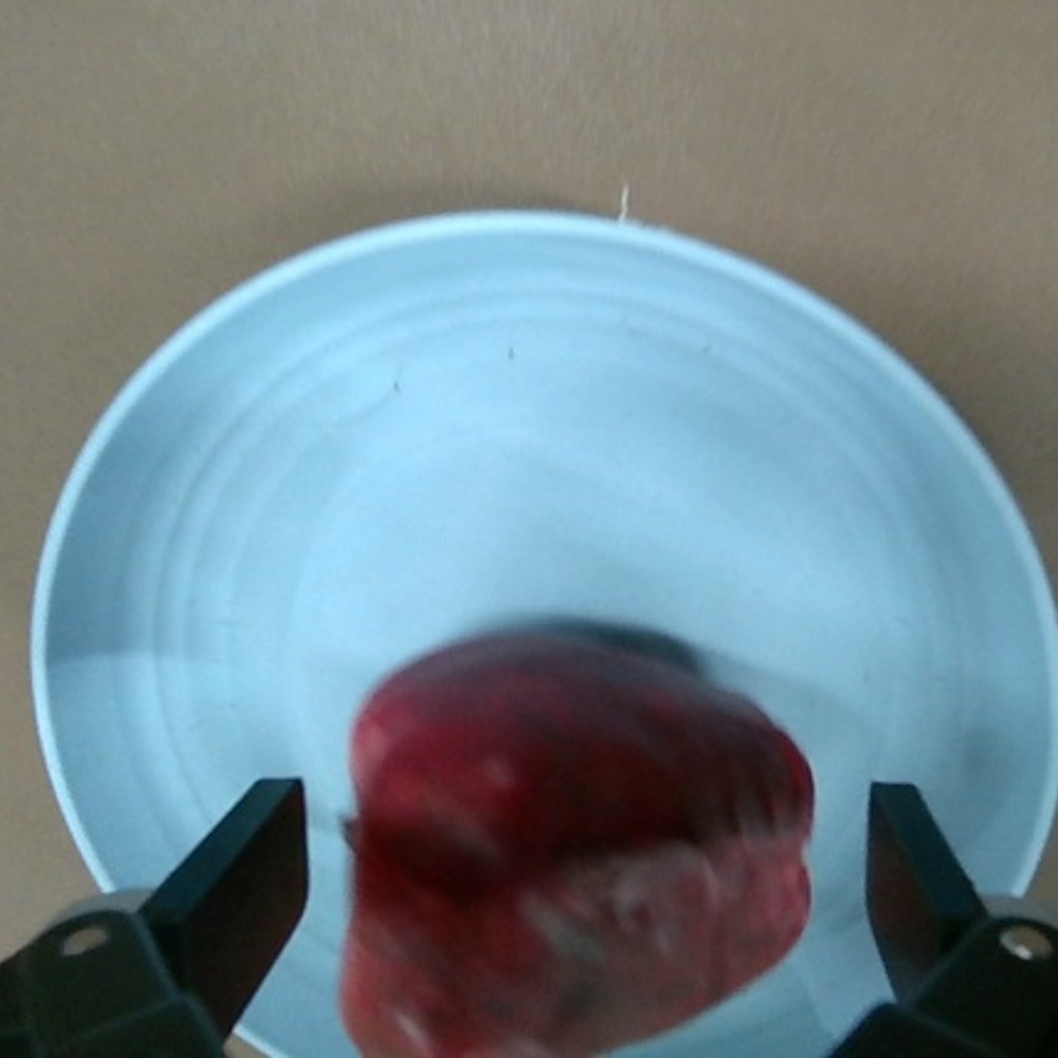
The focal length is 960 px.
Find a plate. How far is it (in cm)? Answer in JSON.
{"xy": [541, 442], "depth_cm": 18.8}
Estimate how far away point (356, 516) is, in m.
0.194
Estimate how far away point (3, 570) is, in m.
0.210
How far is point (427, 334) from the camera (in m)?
0.178
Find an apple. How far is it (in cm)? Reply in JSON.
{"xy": [578, 852], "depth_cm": 13.8}
